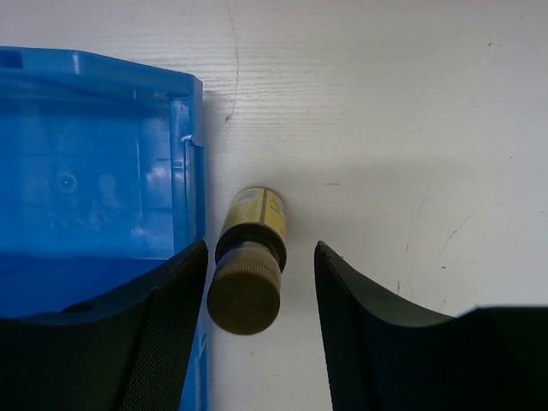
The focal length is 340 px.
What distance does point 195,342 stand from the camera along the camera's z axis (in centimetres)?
23.8

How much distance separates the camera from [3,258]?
0.895 feet

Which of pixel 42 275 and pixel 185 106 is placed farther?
pixel 42 275

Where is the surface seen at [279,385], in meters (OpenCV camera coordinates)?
(0.005, 0.164, 0.311)

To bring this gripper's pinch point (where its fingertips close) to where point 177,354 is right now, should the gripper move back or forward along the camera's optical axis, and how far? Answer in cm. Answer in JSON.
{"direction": "back", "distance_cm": 4.4}

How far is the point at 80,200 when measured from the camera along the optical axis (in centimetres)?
26.7

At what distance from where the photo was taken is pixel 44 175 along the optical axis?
26.3cm

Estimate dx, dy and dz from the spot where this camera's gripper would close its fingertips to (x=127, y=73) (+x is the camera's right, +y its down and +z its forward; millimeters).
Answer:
(-66, -84, 13)

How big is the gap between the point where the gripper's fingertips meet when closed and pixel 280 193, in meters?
0.126

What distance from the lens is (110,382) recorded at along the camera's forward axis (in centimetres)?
6.6

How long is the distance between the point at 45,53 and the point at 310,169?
0.596ft

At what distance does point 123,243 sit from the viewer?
276mm

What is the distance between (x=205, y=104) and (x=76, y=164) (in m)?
0.113

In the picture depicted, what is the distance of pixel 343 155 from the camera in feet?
0.870

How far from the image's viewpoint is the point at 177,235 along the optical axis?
223 mm

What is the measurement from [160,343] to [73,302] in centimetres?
15.8

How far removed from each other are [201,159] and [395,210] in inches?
6.30

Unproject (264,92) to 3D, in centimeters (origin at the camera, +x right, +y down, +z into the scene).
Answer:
(-0.8, -8.9, 25.4)

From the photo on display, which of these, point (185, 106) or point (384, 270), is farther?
point (384, 270)

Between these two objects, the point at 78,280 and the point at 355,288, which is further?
the point at 78,280

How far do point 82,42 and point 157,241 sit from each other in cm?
15.9

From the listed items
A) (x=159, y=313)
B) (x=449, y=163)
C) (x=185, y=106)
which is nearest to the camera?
(x=159, y=313)

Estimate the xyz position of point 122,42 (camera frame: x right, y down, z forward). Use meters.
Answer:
(-0.112, -0.124, 0.244)

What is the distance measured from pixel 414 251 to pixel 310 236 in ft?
0.297

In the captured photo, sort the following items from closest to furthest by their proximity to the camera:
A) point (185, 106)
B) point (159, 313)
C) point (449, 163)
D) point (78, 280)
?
point (159, 313) < point (185, 106) < point (78, 280) < point (449, 163)

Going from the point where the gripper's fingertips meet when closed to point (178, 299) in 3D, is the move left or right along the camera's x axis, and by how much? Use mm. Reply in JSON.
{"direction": "left", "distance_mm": 24}

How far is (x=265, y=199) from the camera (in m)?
0.225
